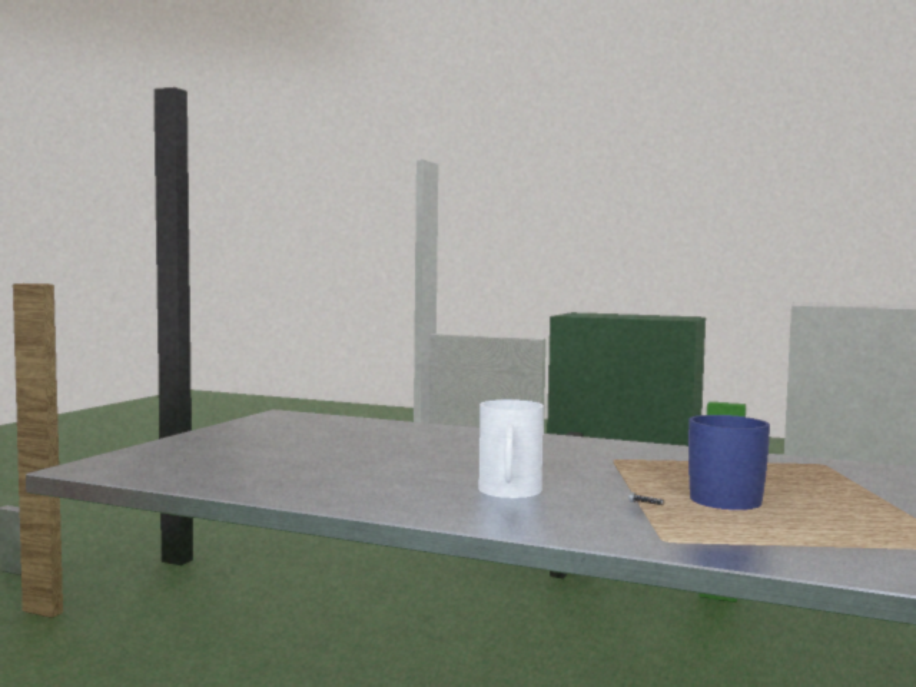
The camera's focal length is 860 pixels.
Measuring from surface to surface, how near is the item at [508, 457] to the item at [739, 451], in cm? 18.2
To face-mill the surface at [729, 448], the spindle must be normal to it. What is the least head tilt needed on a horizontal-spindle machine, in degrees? 1
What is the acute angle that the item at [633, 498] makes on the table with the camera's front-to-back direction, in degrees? 55
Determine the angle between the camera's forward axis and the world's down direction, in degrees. 85
